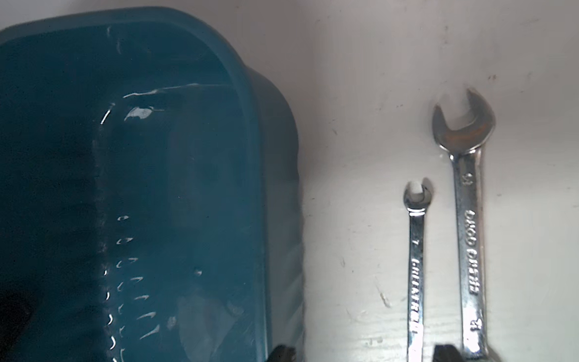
**Question:** I'm trying to tell which is farther from the camera, point 429,188 or point 17,87.
**Answer:** The more distant is point 17,87.

**Question:** I'm trying to tell which is farther from the camera, point 399,25 or point 8,218.
**Answer:** The more distant is point 8,218.

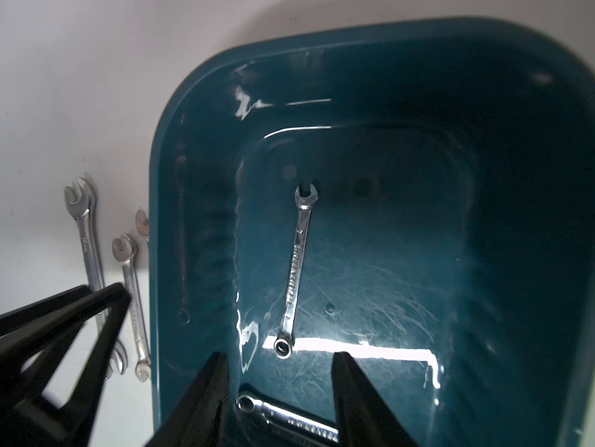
**Question:** I'm trying to tell which is farther from the camera, point 289,256 or point 202,218.
**Answer:** The more distant is point 289,256.

**Question:** I'm trying to tell which is farther from the camera, point 460,367 or point 99,193.
**Answer:** The more distant is point 99,193.

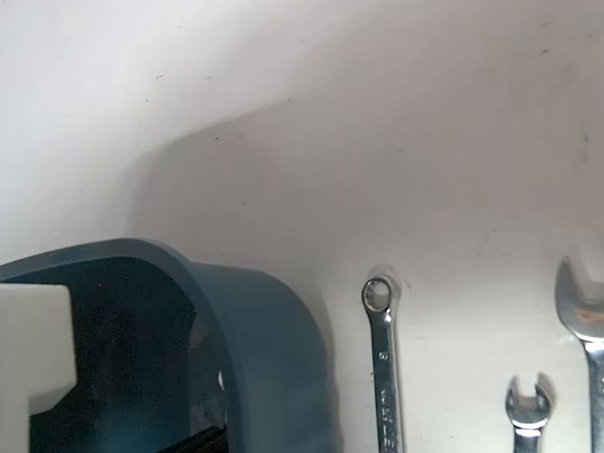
**Question:** I'm trying to tell which is farther from the camera, point 21,146 or point 360,118.
**Answer:** The more distant is point 21,146.

**Question:** I'm trying to tell which is farther from the camera, point 339,31 or point 578,228.
**Answer:** The more distant is point 339,31.

